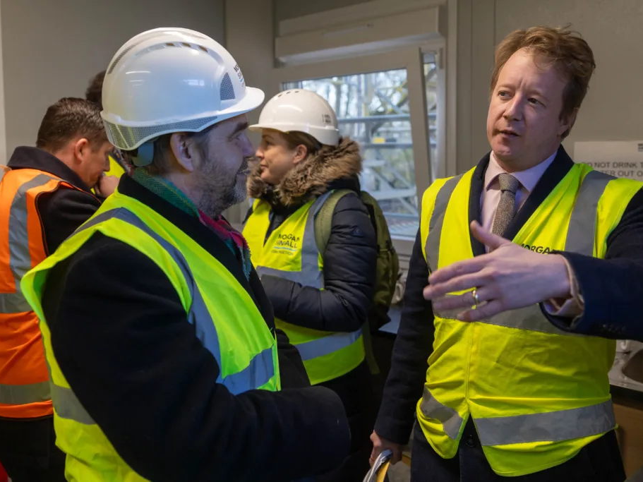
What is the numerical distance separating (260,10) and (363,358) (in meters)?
2.34

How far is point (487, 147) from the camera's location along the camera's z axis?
2.74m

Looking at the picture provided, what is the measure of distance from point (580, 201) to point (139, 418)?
38.0 inches

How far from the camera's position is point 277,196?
207 cm

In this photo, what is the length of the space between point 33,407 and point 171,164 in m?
1.18

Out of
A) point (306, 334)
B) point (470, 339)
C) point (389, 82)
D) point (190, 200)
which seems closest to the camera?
point (190, 200)

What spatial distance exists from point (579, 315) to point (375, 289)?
1410 mm

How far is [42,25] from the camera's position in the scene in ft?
9.04

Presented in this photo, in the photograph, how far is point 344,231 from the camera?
1.92 metres

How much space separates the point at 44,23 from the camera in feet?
9.05

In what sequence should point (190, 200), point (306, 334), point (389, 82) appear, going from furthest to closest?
point (389, 82) > point (306, 334) > point (190, 200)

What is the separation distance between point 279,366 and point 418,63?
2072 millimetres

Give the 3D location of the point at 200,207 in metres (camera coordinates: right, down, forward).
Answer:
(-0.23, -0.06, 1.08)

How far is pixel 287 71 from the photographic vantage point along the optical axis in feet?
11.3

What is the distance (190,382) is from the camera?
0.82 m

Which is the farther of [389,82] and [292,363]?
[389,82]

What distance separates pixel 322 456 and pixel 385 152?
2.49 metres

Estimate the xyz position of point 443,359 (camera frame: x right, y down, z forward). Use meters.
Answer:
(0.28, 0.28, 1.34)

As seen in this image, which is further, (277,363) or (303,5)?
(303,5)

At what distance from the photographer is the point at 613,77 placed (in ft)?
7.53

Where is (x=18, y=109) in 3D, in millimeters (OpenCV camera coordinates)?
(-1402, -611, 2706)

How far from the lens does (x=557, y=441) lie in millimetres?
1168
